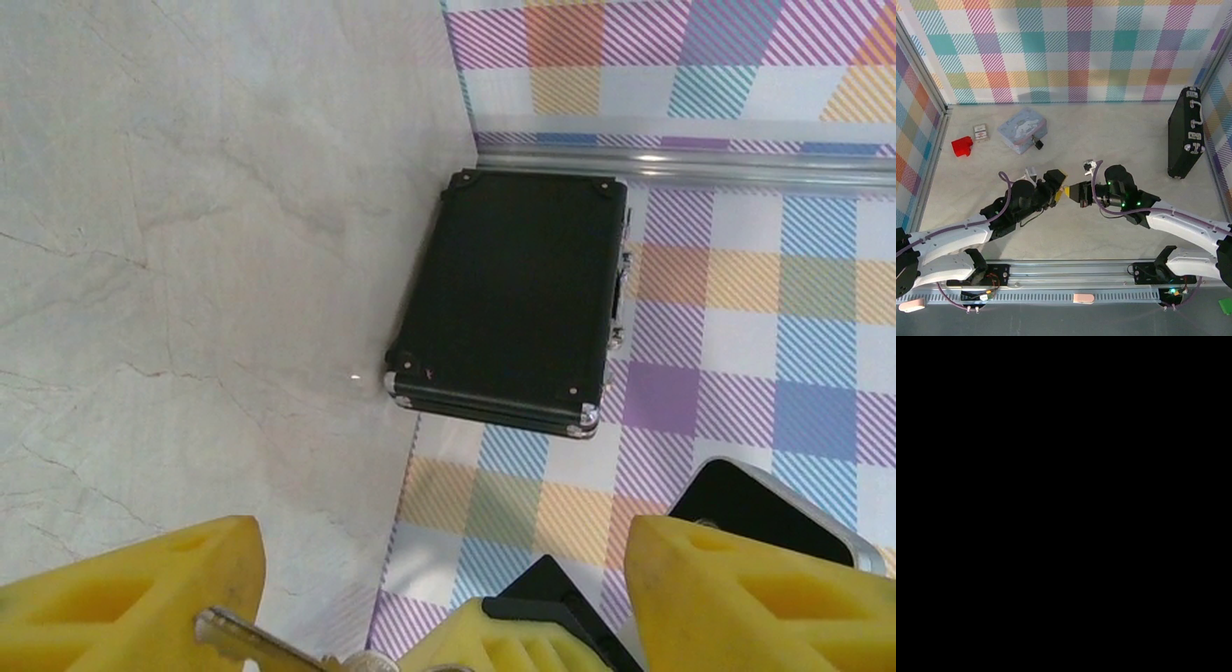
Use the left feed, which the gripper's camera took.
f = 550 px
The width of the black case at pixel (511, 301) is 22.6 cm.
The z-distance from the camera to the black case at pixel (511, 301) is 55.2 cm.
